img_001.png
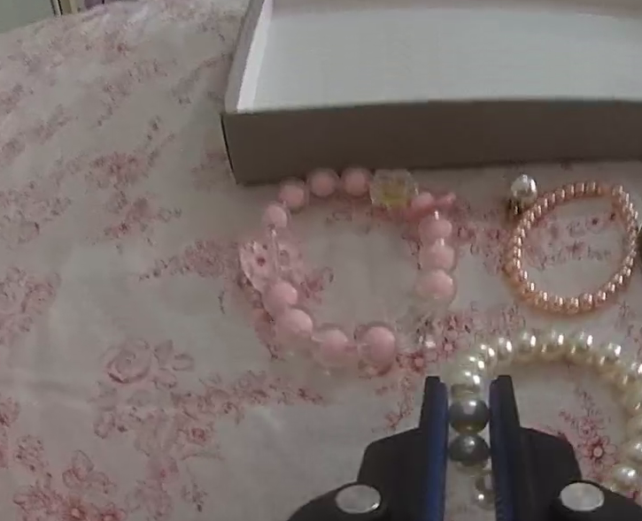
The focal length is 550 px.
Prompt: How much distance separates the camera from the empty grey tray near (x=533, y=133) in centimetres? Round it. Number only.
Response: 21

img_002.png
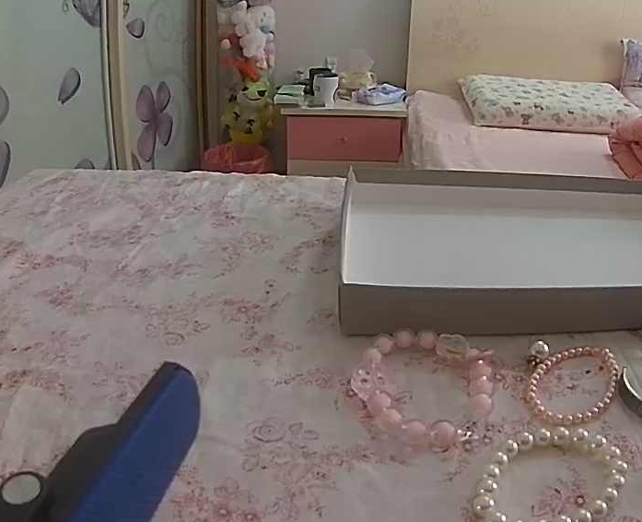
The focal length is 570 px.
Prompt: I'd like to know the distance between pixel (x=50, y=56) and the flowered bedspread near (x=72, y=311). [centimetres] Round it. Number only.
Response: 112

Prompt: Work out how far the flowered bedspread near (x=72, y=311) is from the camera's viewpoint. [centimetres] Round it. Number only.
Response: 36

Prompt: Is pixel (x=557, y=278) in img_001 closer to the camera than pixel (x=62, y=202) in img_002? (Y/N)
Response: Y

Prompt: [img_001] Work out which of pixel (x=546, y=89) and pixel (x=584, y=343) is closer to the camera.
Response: pixel (x=584, y=343)

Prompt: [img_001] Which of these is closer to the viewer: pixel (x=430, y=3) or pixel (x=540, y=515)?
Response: pixel (x=540, y=515)

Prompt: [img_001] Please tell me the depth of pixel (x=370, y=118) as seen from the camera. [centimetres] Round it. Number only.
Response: 20

